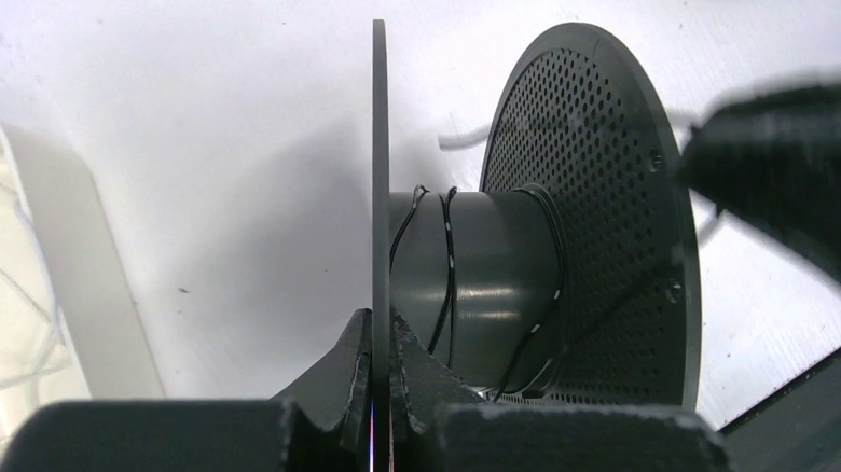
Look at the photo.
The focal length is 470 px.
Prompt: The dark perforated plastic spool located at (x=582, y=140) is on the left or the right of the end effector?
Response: It's right for the dark perforated plastic spool located at (x=582, y=140).

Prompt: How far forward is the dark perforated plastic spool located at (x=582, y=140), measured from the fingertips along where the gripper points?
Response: Roughly 46 millimetres ahead of the tips.

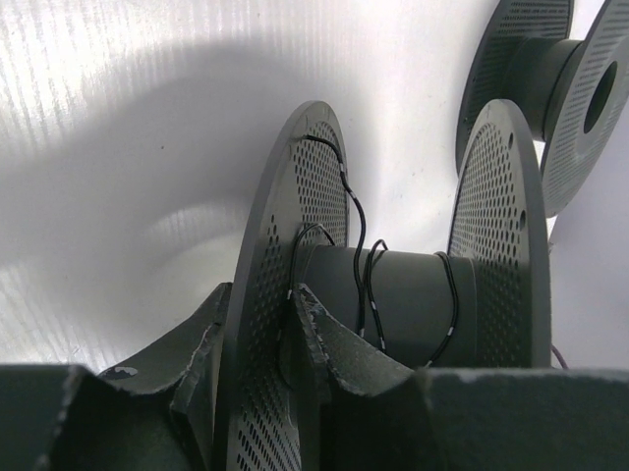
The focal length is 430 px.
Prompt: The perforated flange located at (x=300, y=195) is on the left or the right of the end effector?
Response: It's right for the perforated flange located at (x=300, y=195).

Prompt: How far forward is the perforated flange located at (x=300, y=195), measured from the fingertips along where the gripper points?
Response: Roughly 34 millimetres ahead of the tips.

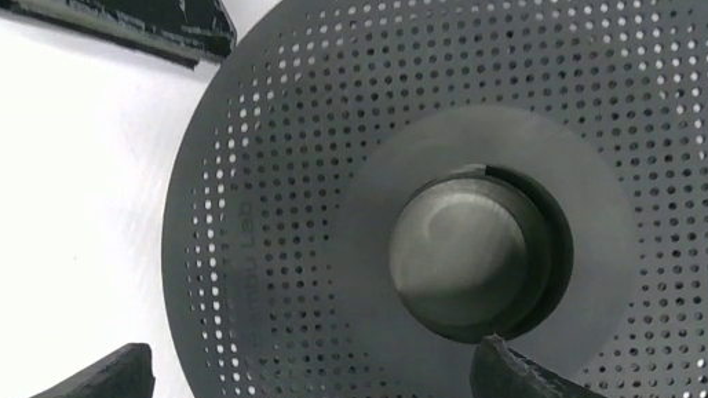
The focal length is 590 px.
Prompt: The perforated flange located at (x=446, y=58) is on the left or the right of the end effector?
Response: It's right for the perforated flange located at (x=446, y=58).

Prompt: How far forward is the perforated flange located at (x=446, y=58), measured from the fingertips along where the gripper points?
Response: Roughly 84 millimetres ahead of the tips.

